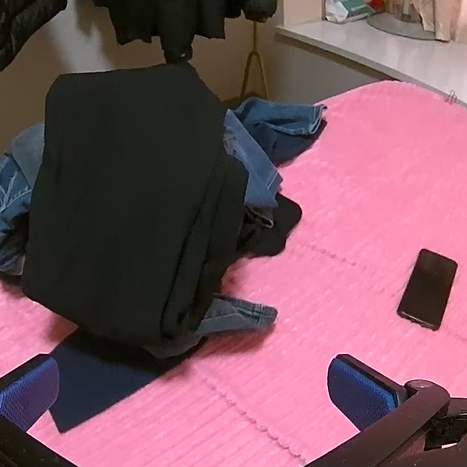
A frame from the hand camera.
Of the black garment seen at (x=129, y=215) and the black phone seen at (x=427, y=289), which is smaller once you account for perspective?
=> black phone
Toward which side of the image, left or right, must the black phone seen at (x=427, y=289) move to be horizontally centred?
=> left
Taking the black garment seen at (x=129, y=215) as the fixed target, in which direction, right or left, must the black phone seen at (x=427, y=289) travel within the frame?
=> left
To get the black phone seen at (x=427, y=289) to the black garment seen at (x=129, y=215), which way does it have to go in the frame: down or up?
=> up
